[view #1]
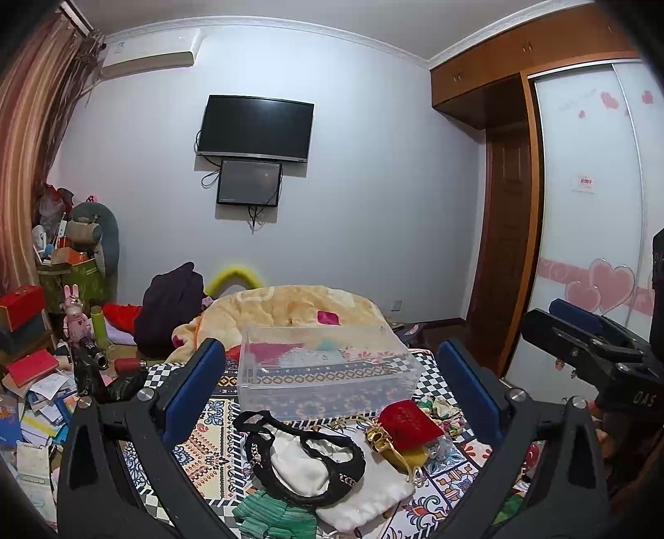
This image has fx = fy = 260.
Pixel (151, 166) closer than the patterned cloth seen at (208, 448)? No
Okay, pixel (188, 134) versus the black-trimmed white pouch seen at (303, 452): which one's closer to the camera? The black-trimmed white pouch seen at (303, 452)
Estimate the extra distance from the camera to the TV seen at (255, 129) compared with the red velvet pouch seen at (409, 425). 1.17 meters
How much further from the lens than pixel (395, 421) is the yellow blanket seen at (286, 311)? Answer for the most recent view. 0.68 meters
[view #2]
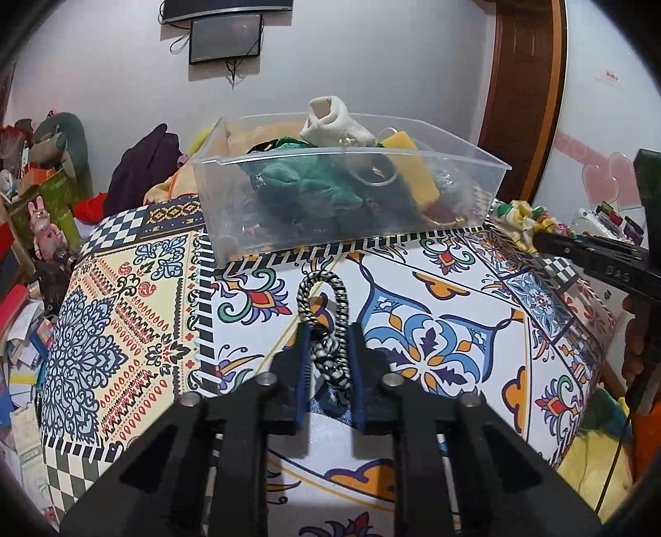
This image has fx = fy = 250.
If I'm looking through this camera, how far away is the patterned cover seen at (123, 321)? 0.12 meters
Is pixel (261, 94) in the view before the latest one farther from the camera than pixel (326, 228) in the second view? Yes
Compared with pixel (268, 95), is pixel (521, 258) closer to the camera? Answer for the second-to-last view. No
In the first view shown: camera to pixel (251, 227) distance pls 1.61 meters
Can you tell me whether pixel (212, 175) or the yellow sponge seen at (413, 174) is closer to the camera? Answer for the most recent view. Pixel (212, 175)
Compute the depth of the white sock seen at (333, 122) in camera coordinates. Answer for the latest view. 0.15 meters
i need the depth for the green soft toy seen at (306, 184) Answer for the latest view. 0.15 meters
